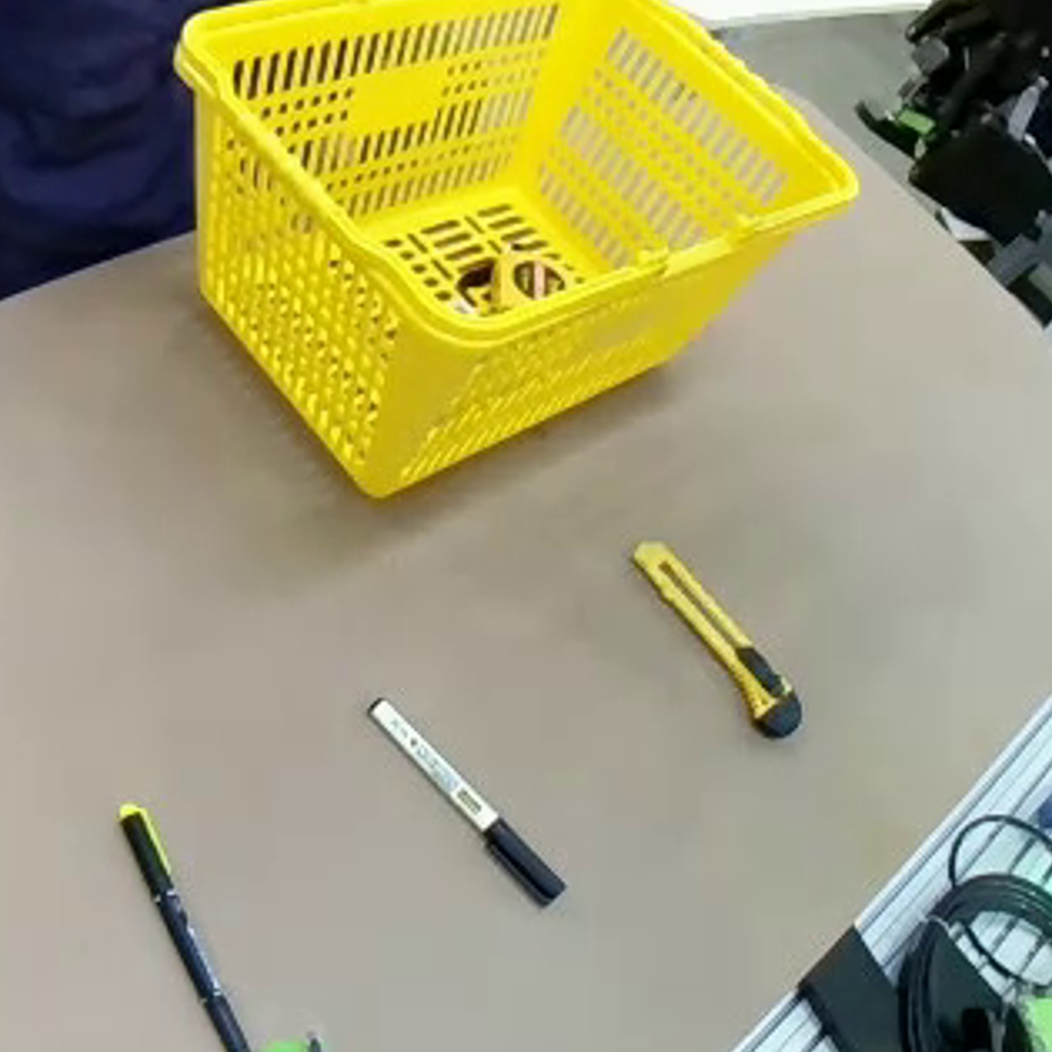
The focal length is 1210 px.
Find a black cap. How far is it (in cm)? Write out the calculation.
Location: (526, 863)
Opposite edges: (487, 828), (556, 896)
Span in the image = √((556 - 487)² + (896 - 828)²) = 97 px
Real span ≈ 4.9 cm
Distance = focal length × real span / span in the image = 1210 × 4.9 / 97 = 61.1 cm
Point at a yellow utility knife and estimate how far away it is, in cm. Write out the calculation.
Location: (719, 639)
Opposite edges: (649, 542), (791, 732)
Span in the image = √((791 - 649)² + (732 - 542)²) = 237 px
Real span ≈ 14.5 cm
Distance = focal length × real span / span in the image = 1210 × 14.5 / 237 = 74.0 cm
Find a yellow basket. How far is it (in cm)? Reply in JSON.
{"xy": [348, 399], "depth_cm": 62.0}
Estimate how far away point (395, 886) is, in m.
0.583
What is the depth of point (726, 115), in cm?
72.8
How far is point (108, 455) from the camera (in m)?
0.630
